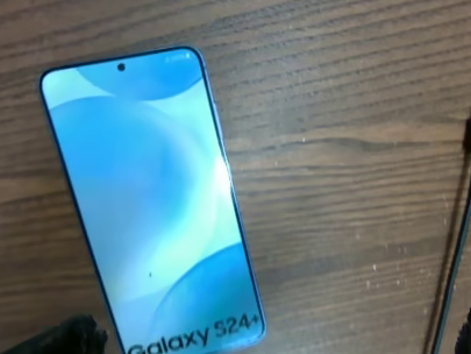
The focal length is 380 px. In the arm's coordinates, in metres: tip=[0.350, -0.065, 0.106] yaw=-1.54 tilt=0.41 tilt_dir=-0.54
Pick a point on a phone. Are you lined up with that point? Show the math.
Phone: pixel (129, 106)
Spot straight below the gripper: (237, 243)
Error right in the image ≈ -0.051 m
Error up in the image ≈ 0.068 m
Image right, in the arm's axes = (cos(yaw), sin(yaw)) = (cos(-1.54), sin(-1.54)) = (0.031, -1.000)
Image up, in the arm's axes = (-sin(yaw), cos(yaw)) = (1.000, 0.031)
Move = error right * image right + error up * image up = -0.051 * (0.031, -1.000) + 0.068 * (1.000, 0.031) = (0.066, 0.053) m
Target = tip + move = (0.350, -0.065) + (0.066, 0.053) = (0.416, -0.012) m
Length of the move = sqrt(0.066^2 + 0.053^2) = 0.085 m
Lined up (within 0.02 m)? 0.085 >= 0.02, so no
